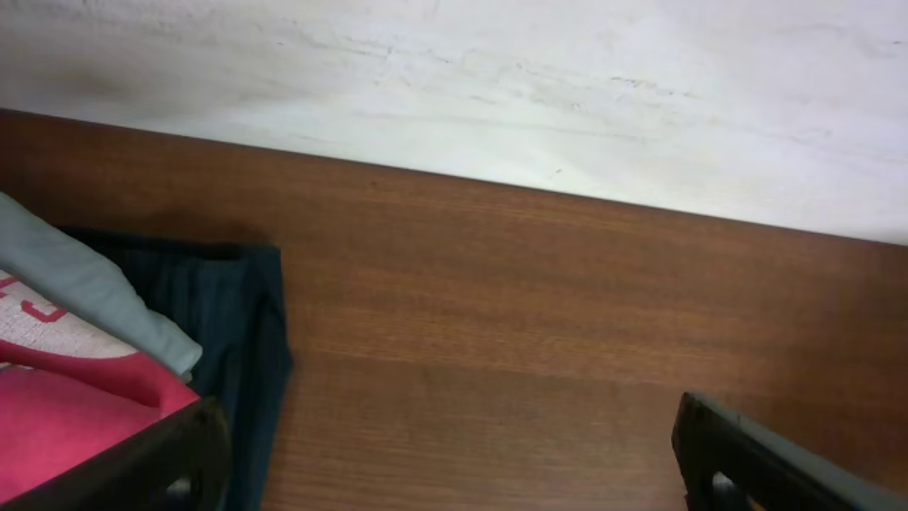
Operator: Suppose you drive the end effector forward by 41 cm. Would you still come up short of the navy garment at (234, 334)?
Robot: no
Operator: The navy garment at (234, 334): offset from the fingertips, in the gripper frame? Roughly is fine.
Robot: left by 14 cm / down by 10 cm / forward by 17 cm
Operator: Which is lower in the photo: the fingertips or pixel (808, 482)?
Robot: pixel (808, 482)
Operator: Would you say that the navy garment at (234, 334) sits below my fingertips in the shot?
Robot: no
